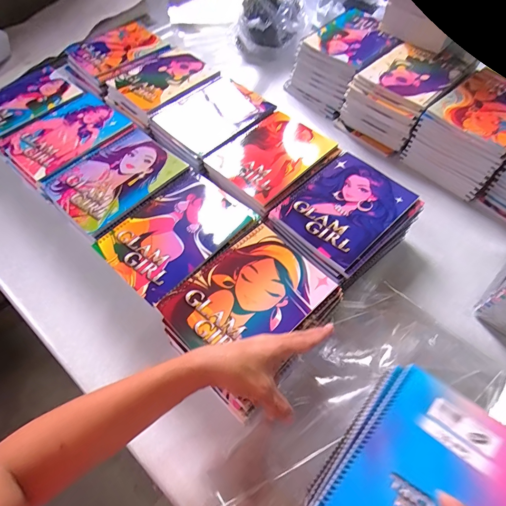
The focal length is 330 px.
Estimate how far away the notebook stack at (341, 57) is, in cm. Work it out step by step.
Edge pixels: (371, 15), (299, 101)
Real span ≈ 26.2 cm
Apparent span = √((371 − 299)² + (101 − 15)²) = 112 px
Distance = focal length × real span / apparent span = 330 × 26.2 / 112 = 77.2 cm
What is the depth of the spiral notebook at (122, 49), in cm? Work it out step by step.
Edge pixels: (66, 52), (166, 44)
Real span ≈ 24.1 cm
Apparent span = √((166 − 66)² + (52 − 44)²) = 100 px
Distance = focal length × real span / apparent span = 330 × 24.1 / 100 = 79.5 cm
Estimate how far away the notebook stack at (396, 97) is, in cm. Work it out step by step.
Edge pixels: (447, 53), (369, 143)
Real span ≈ 25.3 cm
Apparent span = √((447 − 369)² + (143 − 53)²) = 119 px
Distance = focal length × real span / apparent span = 330 × 25.3 / 119 = 70.2 cm
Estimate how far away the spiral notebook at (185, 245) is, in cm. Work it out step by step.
Edge pixels: (121, 277), (223, 191)
Real span ≈ 20.8 cm
Apparent span = √((223 − 121)² + (277 − 191)²) = 133 px
Distance = focal length × real span / apparent span = 330 × 20.8 / 133 = 51.6 cm
